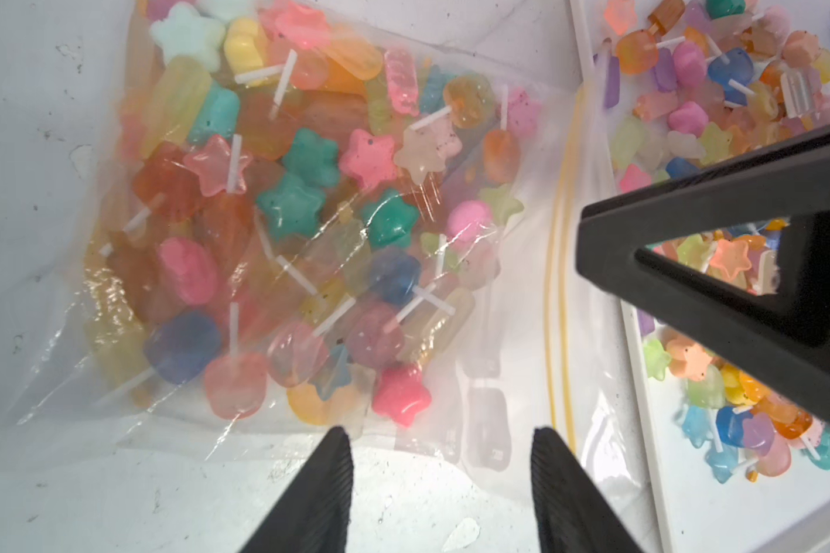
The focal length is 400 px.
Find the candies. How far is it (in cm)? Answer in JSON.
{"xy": [290, 197], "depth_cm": 14.8}
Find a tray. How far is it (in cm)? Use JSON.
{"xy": [686, 494], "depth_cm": 21.7}
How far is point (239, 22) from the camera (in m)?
0.147
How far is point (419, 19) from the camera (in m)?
0.188
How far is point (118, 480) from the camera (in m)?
0.138
